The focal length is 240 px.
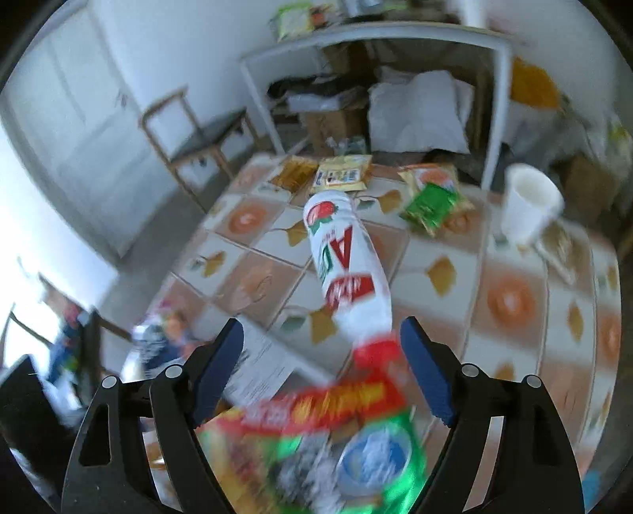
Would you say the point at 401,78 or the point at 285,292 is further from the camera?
the point at 401,78

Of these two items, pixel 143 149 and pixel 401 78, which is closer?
pixel 401 78

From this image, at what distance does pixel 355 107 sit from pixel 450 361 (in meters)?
1.19

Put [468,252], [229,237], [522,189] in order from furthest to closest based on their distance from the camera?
[229,237], [468,252], [522,189]

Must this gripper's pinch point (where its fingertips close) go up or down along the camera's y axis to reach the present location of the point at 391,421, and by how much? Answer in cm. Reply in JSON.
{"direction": "down", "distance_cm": 8.3}

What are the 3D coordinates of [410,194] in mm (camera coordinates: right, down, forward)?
(130, -96, 337)

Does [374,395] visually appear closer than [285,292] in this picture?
Yes

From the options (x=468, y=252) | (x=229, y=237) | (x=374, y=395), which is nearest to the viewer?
(x=374, y=395)

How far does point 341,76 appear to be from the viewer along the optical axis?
3.155 feet

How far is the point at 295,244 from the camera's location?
1.113 feet

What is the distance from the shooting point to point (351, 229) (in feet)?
0.78

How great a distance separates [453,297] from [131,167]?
1894 millimetres

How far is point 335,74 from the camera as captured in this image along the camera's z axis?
102.8 centimetres

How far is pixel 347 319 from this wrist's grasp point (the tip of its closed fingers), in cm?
7.0

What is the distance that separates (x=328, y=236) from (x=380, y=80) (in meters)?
1.21

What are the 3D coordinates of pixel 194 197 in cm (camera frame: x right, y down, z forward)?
(-70.9, -34.2, 117.9)

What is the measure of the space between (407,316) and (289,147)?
1.49 meters

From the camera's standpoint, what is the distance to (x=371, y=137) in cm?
112.6

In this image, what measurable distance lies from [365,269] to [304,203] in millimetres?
209

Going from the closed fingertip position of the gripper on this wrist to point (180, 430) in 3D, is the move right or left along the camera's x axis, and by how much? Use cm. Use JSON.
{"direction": "left", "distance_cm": 4.6}

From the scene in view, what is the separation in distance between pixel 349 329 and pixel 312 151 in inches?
52.03

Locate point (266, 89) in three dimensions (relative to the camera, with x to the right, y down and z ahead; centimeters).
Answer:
(-30.5, -92.1, 105.9)

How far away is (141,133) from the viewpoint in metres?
1.17

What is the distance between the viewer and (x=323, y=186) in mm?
368

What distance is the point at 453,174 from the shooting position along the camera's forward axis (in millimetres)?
311

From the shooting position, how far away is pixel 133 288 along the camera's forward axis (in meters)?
1.12

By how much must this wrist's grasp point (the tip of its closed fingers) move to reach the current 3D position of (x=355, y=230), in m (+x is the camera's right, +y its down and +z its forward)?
(0.031, -0.064, 0.109)
